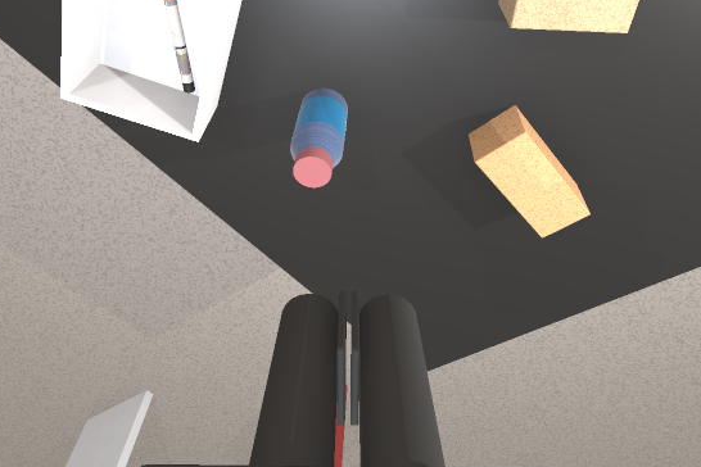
Q1. How far are the tips of the gripper jaws from the bottle at (319, 136) in inches? Tell me briefly.
A1. Around 12.4 inches to the bottle at (319, 136).

Q2. For the fingers to point straight at the pen at (179, 39), how much horizontal and vertical travel is needed in inches? Answer in a sentence.
A2. Correction is 5.7 inches to the left and 0.9 inches up.

Q3. To get the tool pointing straight at the bin at (132, 14), which way do I go and by how much in inches? Answer in a sentence.
A3. You'd go 7.2 inches to the left and 1.7 inches up.

Q4. What direction, left or right, puts the gripper in line with the box at (527, 172)? Answer in a sentence.
A4. Pretty sure it's right.

Q5. Side of the spot at pixel (125, 53) with respect to the end effector: left or right? Tell me briefly.
A5. Left, no doubt.

Q6. What's the remaining forward stroke to the pen at (179, 39) in inches? Tell me briefly.
A6. 14.2 inches forward.

Q7. by how far is the spot at pixel (125, 53) above or below the gripper axis in the wrist cam image
[inches] Answer in a sentence.
A7. It's 0.4 inches up.

